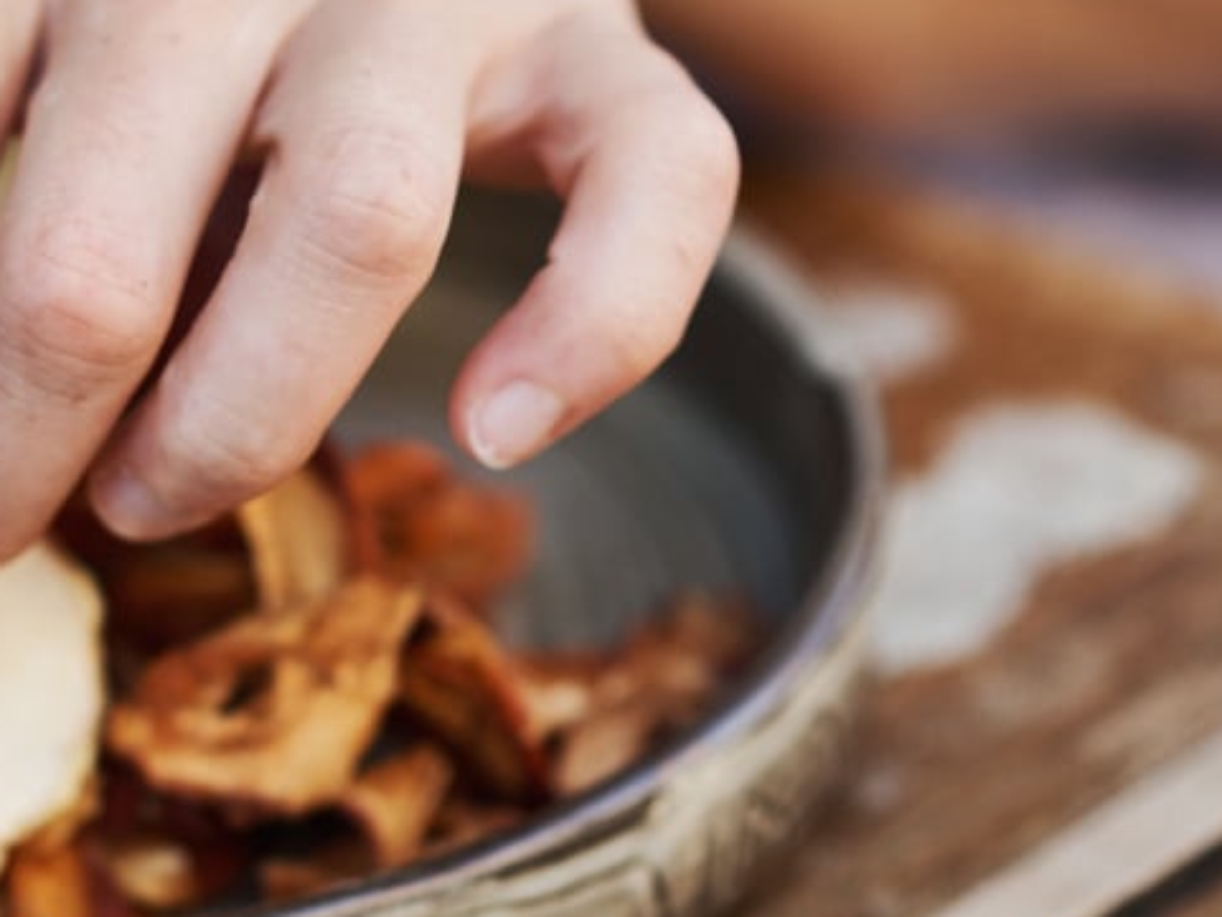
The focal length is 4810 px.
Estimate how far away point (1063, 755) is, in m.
0.598
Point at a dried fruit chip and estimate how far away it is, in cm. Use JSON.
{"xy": [273, 702], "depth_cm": 54.5}
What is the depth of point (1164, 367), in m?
0.691
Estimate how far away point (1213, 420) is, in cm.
67.7
